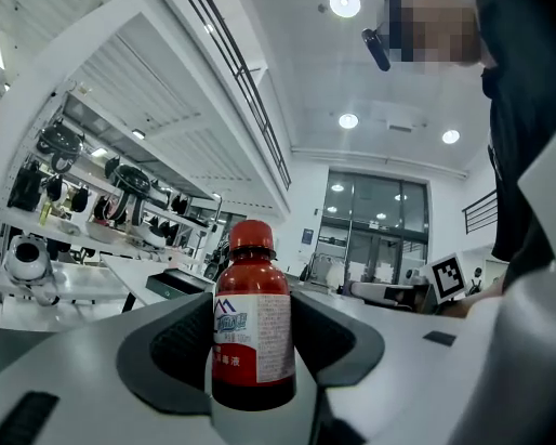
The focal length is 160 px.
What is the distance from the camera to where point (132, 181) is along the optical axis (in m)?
0.903

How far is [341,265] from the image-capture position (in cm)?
450.6

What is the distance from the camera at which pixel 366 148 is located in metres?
4.876

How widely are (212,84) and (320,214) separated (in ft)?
14.861

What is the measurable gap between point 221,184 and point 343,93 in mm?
4008

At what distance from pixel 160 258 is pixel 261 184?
2.405 metres

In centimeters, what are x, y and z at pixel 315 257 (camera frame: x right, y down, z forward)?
(111.4, 102.6, 483.3)

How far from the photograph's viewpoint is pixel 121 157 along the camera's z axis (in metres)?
1.153

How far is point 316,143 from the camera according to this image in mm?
5313

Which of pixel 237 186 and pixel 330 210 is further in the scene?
pixel 330 210

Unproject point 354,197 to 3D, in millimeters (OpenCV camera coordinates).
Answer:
(2589, -814, 5357)

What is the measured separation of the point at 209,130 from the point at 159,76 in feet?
3.582

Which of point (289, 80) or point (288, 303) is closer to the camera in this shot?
point (288, 303)

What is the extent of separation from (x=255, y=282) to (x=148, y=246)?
1614 millimetres

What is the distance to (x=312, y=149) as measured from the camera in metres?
5.345

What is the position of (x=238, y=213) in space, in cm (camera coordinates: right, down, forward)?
(-142.4, -31.0, 576.3)

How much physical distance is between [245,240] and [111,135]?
169.8 centimetres

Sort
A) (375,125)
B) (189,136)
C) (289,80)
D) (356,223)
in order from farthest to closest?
1. (356,223)
2. (375,125)
3. (289,80)
4. (189,136)

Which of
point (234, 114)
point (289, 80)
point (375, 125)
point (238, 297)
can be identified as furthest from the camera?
point (375, 125)

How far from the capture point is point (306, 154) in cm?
555.7

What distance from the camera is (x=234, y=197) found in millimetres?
5376

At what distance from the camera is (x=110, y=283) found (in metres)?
0.976
